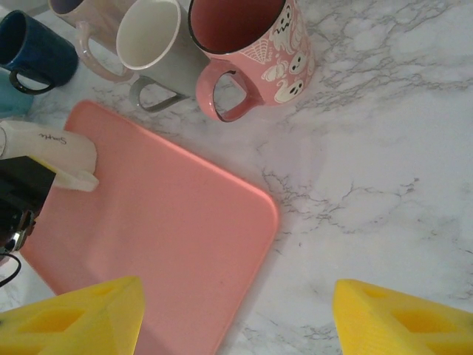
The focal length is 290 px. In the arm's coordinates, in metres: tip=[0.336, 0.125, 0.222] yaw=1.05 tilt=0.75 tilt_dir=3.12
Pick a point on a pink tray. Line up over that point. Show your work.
Pink tray: pixel (170, 220)
Where the gripper would land: (328, 258)
Gap right in the image ≈ -0.184 m
Gap up in the image ≈ 0.042 m
Image right, in the arm's axes = (cos(yaw), sin(yaw)) = (cos(1.05), sin(1.05)) = (0.498, 0.867)
Image up, in the arm's axes = (-sin(yaw), cos(yaw)) = (-0.867, 0.498)
Move = gap right · image right + gap up · image up = -0.184 · (0.498, 0.867) + 0.042 · (-0.867, 0.498) = (-0.128, -0.139) m
Goal = tip + move = (0.336, 0.125) + (-0.128, -0.139) = (0.208, -0.014) m
Length of the move = √((-0.128)² + (-0.139)²) = 0.189 m
Already lined up (within 0.02 m)? 0.189 ≥ 0.02, so no
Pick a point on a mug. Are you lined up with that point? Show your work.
Mug: pixel (253, 41)
Where the gripper would land: (328, 258)
Gap right in the image ≈ -0.026 m
Gap up in the image ≈ 0.159 m
Image right, in the arm's axes = (cos(yaw), sin(yaw)) = (cos(1.05), sin(1.05)) = (0.498, 0.867)
Image up, in the arm's axes = (-sin(yaw), cos(yaw)) = (-0.867, 0.498)
Move = gap right · image right + gap up · image up = -0.026 · (0.498, 0.867) + 0.159 · (-0.867, 0.498) = (-0.151, 0.057) m
Goal = tip + move = (0.336, 0.125) + (-0.151, 0.057) = (0.185, 0.182) m
Length of the move = √((-0.151)² + 0.057²) = 0.161 m
Lined up (within 0.02 m)? 0.161 ≥ 0.02, so no
